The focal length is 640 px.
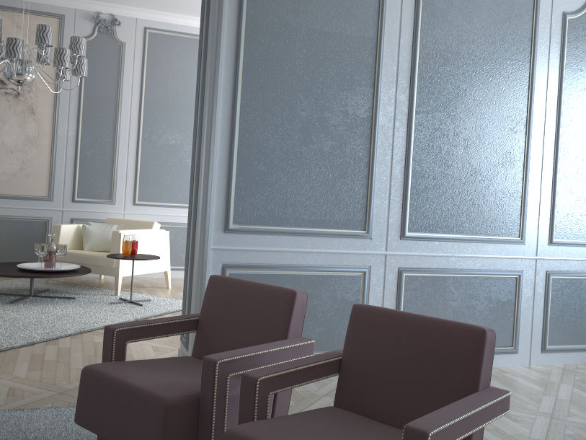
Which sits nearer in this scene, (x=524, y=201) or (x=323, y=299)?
(x=323, y=299)

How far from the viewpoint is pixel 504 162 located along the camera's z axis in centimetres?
376

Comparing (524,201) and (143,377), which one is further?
(524,201)

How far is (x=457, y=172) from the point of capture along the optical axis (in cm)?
366

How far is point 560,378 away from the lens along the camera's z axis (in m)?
3.65

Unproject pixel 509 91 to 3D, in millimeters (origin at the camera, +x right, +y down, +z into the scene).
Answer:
(1294, -763, 3745)

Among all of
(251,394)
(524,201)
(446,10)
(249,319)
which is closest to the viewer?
(251,394)

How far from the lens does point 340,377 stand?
1.96m

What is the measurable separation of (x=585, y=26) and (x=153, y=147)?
14.2 ft

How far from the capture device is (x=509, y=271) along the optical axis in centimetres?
380

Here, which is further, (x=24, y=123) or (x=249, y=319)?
(x=24, y=123)

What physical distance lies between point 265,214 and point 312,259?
35cm

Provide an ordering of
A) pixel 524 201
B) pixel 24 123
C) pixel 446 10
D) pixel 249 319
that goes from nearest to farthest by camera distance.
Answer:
pixel 249 319 → pixel 446 10 → pixel 524 201 → pixel 24 123

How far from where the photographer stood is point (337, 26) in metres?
3.37

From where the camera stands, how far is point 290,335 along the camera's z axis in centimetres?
217

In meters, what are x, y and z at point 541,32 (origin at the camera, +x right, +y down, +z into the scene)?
(1.51, -1.14, 3.80)

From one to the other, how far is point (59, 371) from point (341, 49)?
2.19m

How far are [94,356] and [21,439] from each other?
1.21m

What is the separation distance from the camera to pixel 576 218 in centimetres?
395

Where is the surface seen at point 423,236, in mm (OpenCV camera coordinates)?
(737, 95, 3592)

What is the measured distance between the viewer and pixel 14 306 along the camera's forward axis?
4.73 m

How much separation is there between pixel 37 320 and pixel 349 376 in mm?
3042

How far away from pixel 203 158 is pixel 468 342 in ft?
6.09
